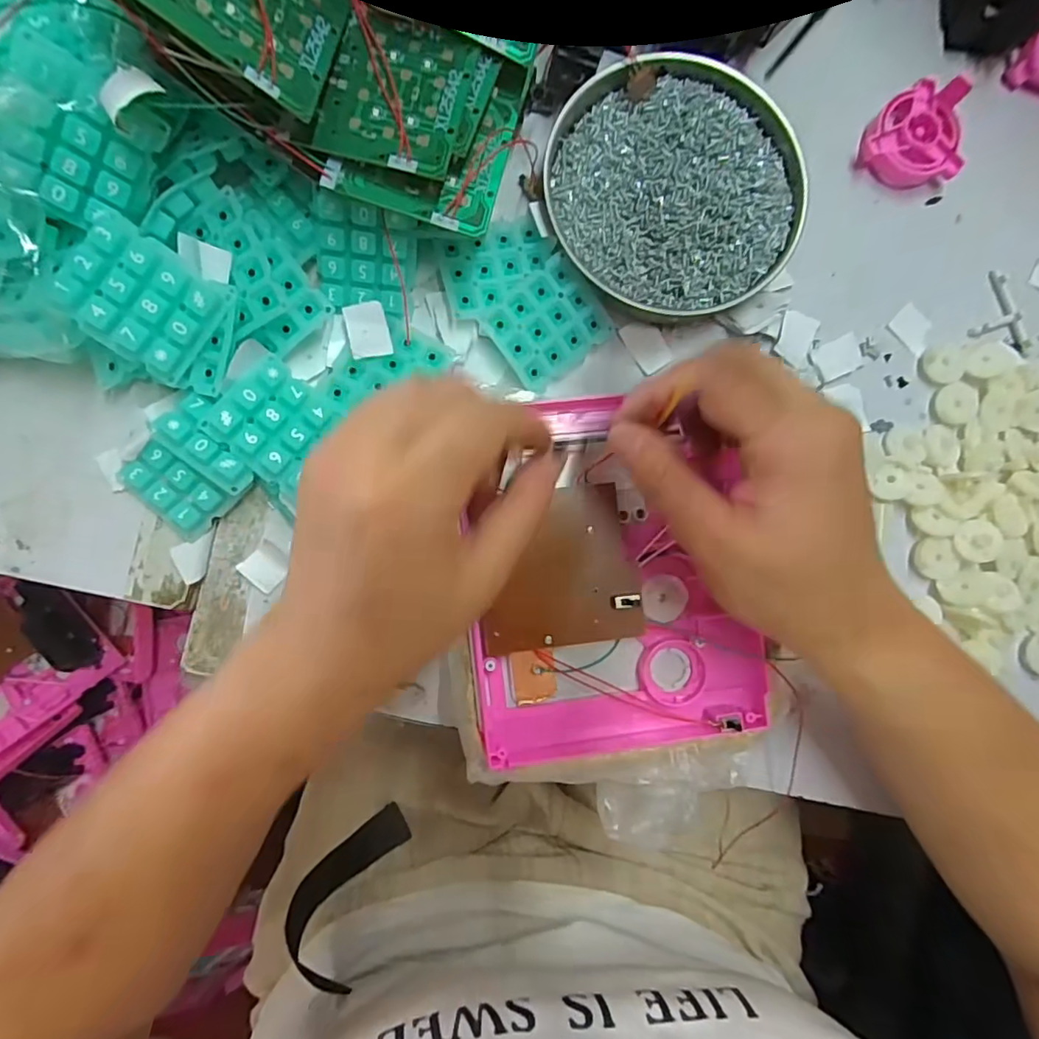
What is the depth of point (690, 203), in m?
0.289
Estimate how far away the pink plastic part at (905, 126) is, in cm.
31.3
